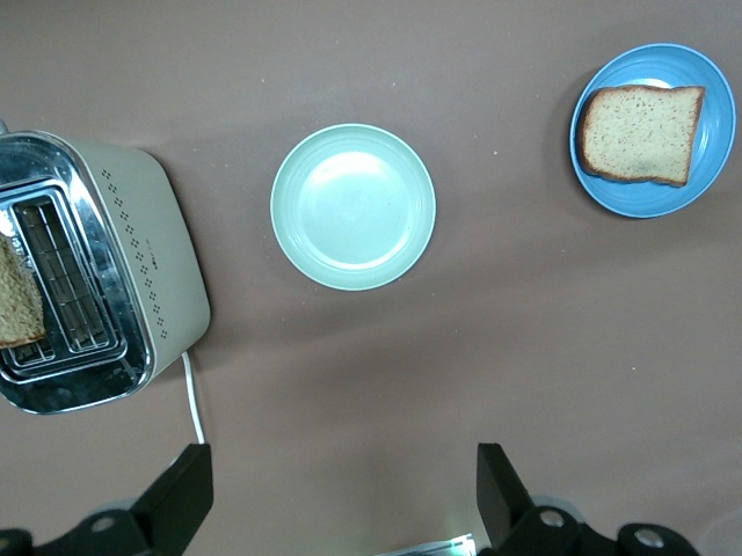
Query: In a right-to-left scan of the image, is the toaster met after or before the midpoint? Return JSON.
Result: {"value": "after"}
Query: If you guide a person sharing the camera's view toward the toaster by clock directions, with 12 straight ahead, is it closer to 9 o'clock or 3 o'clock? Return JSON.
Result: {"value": "9 o'clock"}
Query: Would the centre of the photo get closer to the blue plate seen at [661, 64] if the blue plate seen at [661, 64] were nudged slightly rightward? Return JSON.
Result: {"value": "no"}
